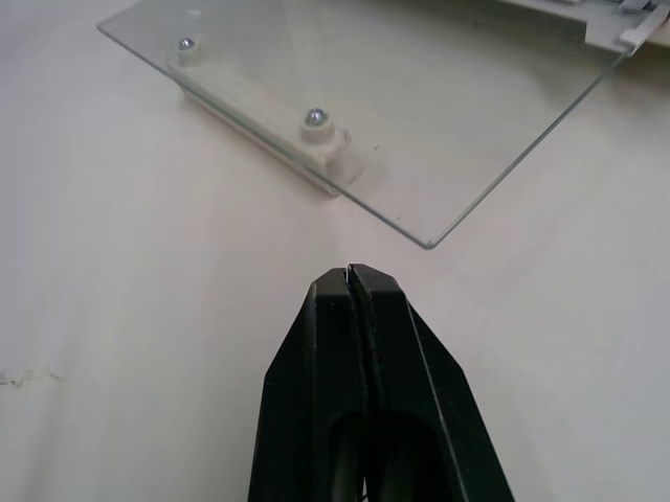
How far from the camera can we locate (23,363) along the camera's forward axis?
0.160 metres

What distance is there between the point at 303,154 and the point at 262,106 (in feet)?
0.124

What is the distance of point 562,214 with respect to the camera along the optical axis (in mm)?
154

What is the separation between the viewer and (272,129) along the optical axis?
6.94 inches

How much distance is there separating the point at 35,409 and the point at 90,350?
0.086 feet

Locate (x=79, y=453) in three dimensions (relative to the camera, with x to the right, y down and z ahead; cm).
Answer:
(-8.5, 6.9, 13.8)

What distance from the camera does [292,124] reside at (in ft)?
0.575

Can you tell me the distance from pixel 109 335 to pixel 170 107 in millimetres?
136

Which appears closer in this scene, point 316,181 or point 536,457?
point 536,457

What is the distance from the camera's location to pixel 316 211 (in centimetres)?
17.7

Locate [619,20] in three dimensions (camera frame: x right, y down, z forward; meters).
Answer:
(0.113, -0.089, 0.159)

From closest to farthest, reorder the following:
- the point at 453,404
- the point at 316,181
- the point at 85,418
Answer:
1. the point at 453,404
2. the point at 85,418
3. the point at 316,181

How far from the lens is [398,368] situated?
0.204 feet

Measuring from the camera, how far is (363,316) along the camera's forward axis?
0.071 meters

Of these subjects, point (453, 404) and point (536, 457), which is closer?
point (453, 404)

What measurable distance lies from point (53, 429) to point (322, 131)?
5.78 inches

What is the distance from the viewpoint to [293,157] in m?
0.174

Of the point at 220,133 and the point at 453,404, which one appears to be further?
the point at 220,133

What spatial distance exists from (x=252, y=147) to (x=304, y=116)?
4.1 cm

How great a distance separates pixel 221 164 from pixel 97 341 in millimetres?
97

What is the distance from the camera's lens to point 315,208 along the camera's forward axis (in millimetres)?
178

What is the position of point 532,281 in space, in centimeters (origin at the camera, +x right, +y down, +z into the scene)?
(7.1, 1.1, 14.3)

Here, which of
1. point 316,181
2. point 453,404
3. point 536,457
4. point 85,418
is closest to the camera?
point 453,404
